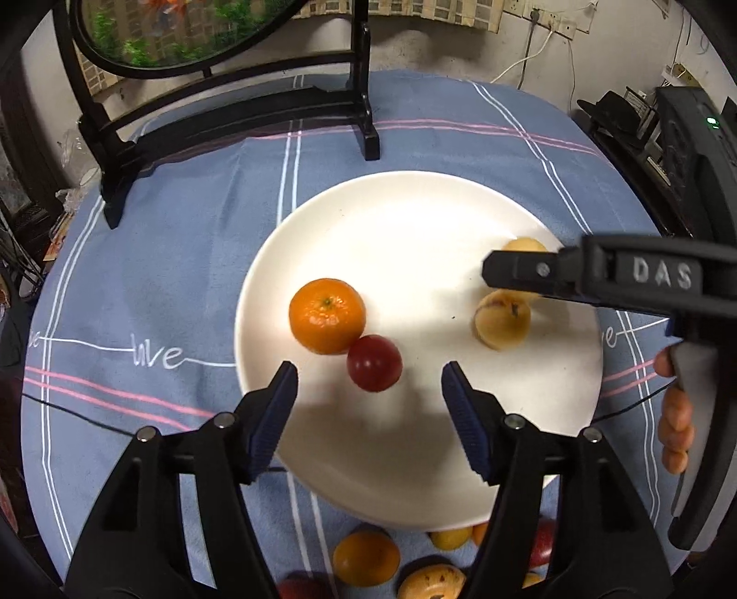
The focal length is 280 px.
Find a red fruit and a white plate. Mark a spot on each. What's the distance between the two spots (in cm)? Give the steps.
Red fruit: at (374, 363), depth ≈ 14.9 cm
White plate: at (392, 231), depth ≈ 22.1 cm
Offset in the image plane ≈ 8.8 cm
Depth offset = 22.1 - 14.9 = 7.2 cm
Distance = √(offset in the image plane² + depth offset²) = √(8.8² + 7.2²) = 11.4 cm
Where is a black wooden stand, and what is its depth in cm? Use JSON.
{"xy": [231, 115], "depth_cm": 26.0}
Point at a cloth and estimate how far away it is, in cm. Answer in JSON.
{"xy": [161, 277], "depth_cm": 20.3}
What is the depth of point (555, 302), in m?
0.188
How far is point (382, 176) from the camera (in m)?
0.218
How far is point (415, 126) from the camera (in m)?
0.308
